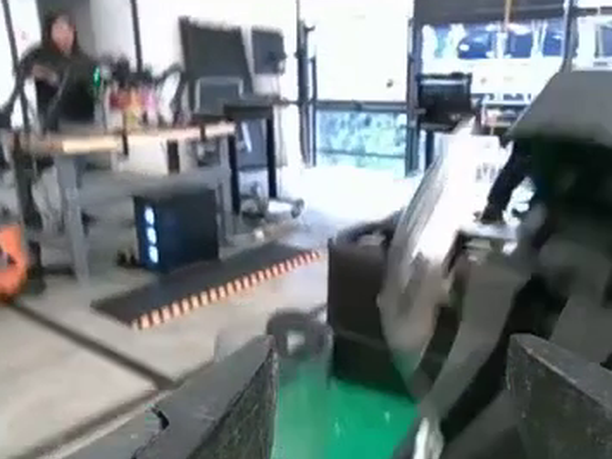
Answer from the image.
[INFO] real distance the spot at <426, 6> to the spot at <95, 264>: 3.4 m
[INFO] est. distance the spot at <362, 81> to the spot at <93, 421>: 4.0 m
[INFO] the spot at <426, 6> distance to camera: 4.8 m
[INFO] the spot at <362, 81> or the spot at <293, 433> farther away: The spot at <362, 81>
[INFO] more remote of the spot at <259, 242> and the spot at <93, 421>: The spot at <259, 242>
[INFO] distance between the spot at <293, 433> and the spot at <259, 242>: 4.1 m
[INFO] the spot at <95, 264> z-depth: 4.0 m
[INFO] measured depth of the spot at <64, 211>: 3.6 m
